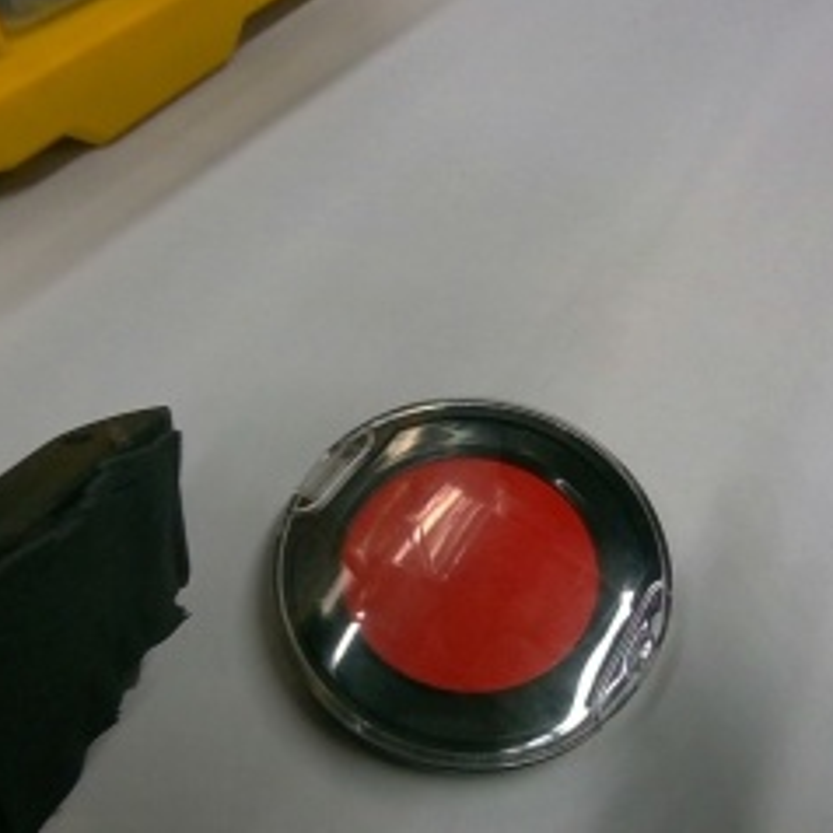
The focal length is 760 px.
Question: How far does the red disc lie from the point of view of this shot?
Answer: 11.8 cm

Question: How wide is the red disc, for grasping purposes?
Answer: 3.8 cm

